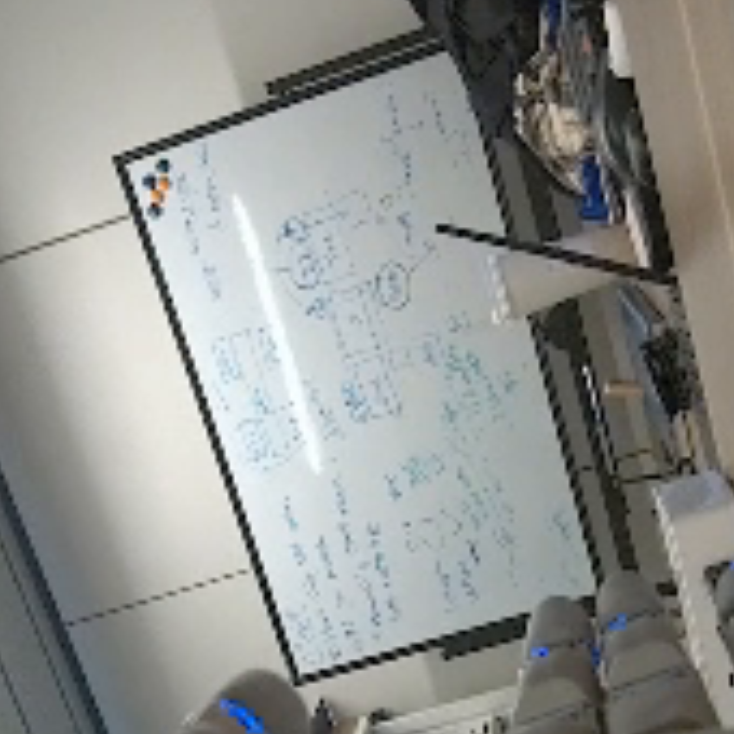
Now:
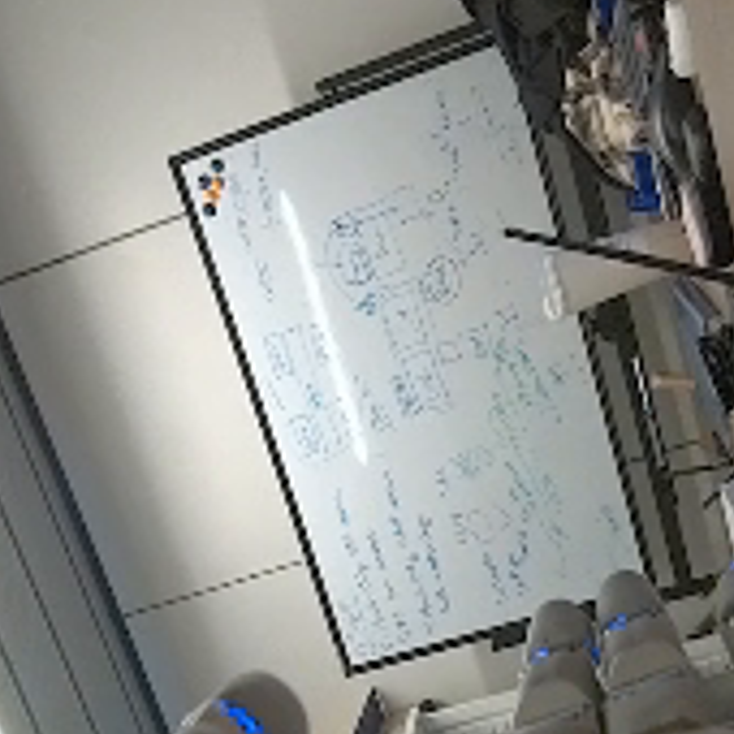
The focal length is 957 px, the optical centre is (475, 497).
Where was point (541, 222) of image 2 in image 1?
[491, 225]
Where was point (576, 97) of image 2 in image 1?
[527, 103]
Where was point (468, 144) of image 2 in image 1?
[420, 149]
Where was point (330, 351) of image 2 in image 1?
[280, 356]
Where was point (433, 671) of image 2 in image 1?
[382, 680]
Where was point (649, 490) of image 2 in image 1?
[600, 498]
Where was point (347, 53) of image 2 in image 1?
[297, 55]
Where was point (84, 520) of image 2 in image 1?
[25, 526]
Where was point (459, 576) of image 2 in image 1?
[410, 584]
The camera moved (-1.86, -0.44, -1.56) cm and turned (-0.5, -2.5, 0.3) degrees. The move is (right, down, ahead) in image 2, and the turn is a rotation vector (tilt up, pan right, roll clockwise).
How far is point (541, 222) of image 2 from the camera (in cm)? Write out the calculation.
Same point in image 1: (491, 225)
Lens distortion: small, but non-square pixels can throw off triangulation
Estimated depth ≈ 206.1 cm
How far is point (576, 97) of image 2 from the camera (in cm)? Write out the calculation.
Same point in image 1: (527, 103)
Lens distortion: small, but non-square pixels can throw off triangulation
Estimated depth ≈ 176.3 cm
